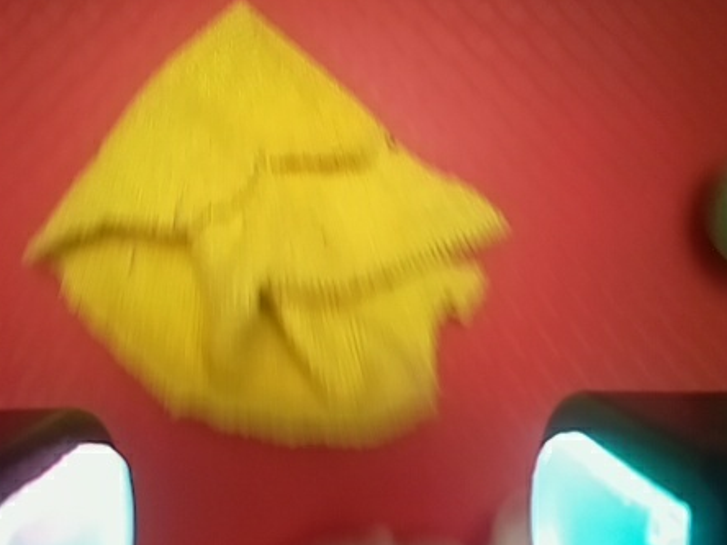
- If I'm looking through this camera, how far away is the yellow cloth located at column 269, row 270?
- 167 mm.
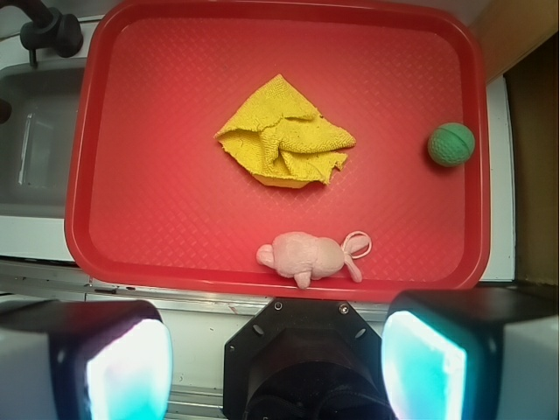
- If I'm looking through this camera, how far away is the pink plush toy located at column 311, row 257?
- 250 mm.
